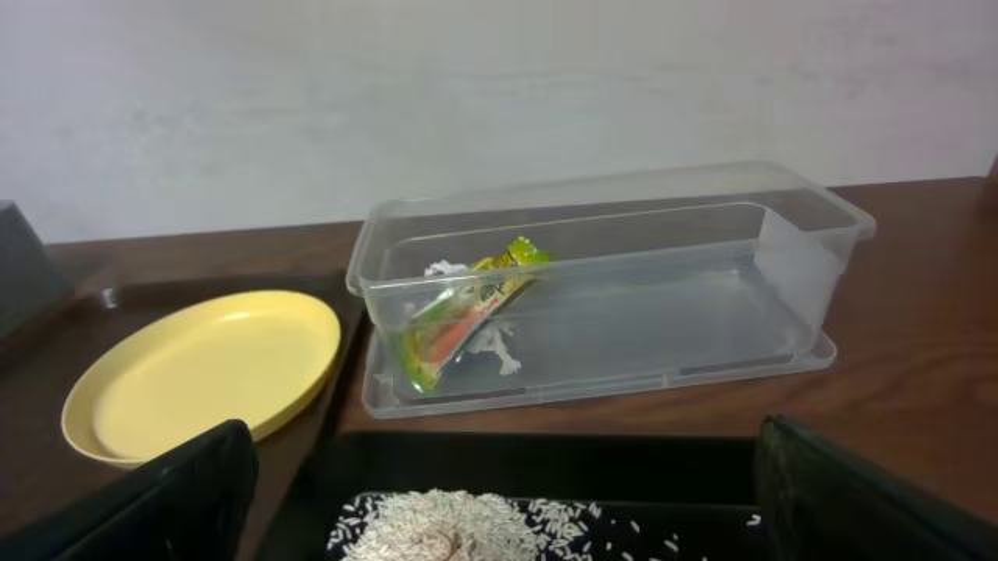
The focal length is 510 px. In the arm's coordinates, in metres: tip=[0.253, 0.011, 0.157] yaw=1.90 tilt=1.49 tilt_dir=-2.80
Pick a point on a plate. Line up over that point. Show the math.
Plate: pixel (230, 359)
Where the gripper would land: below the picture
Gap right in the picture ≈ -0.230 m
Gap up in the picture ≈ 0.250 m
Picture right, in the arm's axes = (cos(yaw), sin(yaw)) = (cos(1.90), sin(1.90)) = (-0.323, 0.946)
Picture up, in the arm's axes = (-sin(yaw), cos(yaw)) = (-0.946, -0.323)
Move = gap right × picture right + gap up × picture up = -0.230 × (-0.323, 0.946) + 0.250 × (-0.946, -0.323) = (-0.162, -0.298) m
Goal = tip + move = (0.253, 0.011) + (-0.162, -0.298) = (0.091, -0.287) m
Distance to move = √((-0.162)² + (-0.298)²) = 0.339 m
Lined up before the move (within 0.02 m)? 0.339 ≥ 0.02, so no
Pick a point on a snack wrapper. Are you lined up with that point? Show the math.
Snack wrapper: pixel (445, 324)
Where the gripper would land: below the picture
Gap right in the picture ≈ -0.046 m
Gap up in the picture ≈ 0.211 m
Picture right, in the arm's axes = (cos(yaw), sin(yaw)) = (cos(1.90), sin(1.90)) = (-0.323, 0.946)
Picture up, in the arm's axes = (-sin(yaw), cos(yaw)) = (-0.946, -0.323)
Move = gap right × picture right + gap up × picture up = -0.046 × (-0.323, 0.946) + 0.211 × (-0.946, -0.323) = (-0.185, -0.112) m
Goal = tip + move = (0.253, 0.011) + (-0.185, -0.112) = (0.068, -0.101) m
Distance to move = √((-0.185)² + (-0.112)²) = 0.216 m
Lined up (within 0.02 m)? 0.216 ≥ 0.02, so no
